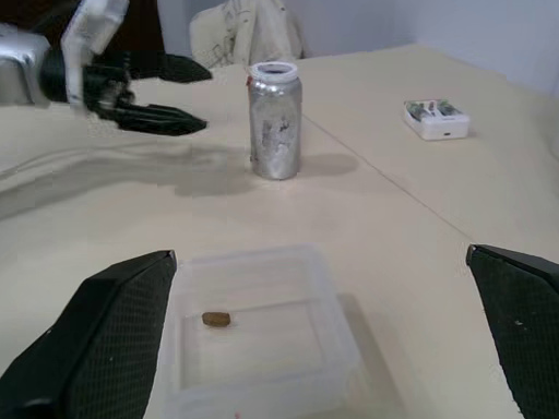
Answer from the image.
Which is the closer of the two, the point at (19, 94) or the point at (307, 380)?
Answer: The nearer to the camera, of the point at (19, 94) and the point at (307, 380), is the point at (307, 380).
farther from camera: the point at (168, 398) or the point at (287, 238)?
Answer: Between the point at (287, 238) and the point at (168, 398), the one that lies farther from the camera is the point at (287, 238).
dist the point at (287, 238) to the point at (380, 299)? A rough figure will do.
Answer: Measured in 3D, the distance from the point at (287, 238) to the point at (380, 299) is 0.10 meters.
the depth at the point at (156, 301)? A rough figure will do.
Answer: The distance between the lens and the point at (156, 301) is 0.09 meters.
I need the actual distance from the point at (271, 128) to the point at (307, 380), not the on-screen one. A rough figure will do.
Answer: The point at (271, 128) and the point at (307, 380) are 0.25 meters apart.
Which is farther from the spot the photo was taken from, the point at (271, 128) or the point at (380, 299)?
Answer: Looking at the point at (271, 128) and the point at (380, 299), the one further back is the point at (271, 128).
